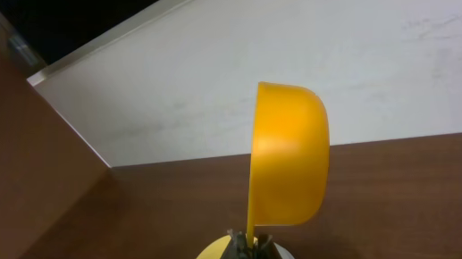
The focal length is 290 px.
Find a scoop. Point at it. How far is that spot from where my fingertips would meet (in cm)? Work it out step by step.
Where the fingertips would meet: pixel (255, 247), depth ≈ 9.5 cm
Scoop: pixel (290, 138), depth ≈ 9.4 cm
Ahead = object depth - fingertip depth = 9.4 - 9.5 = -0.1 cm
Right of the fingertips ≈ 1.2 cm
Down from the fingertips ≈ -3.6 cm
Total distance = √(ahead² + right² + down²) = √((-0.1)² + 1.2² + (-3.6)²) = 3.8 cm
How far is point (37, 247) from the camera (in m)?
0.821
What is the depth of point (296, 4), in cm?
45.9
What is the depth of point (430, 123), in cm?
50.0
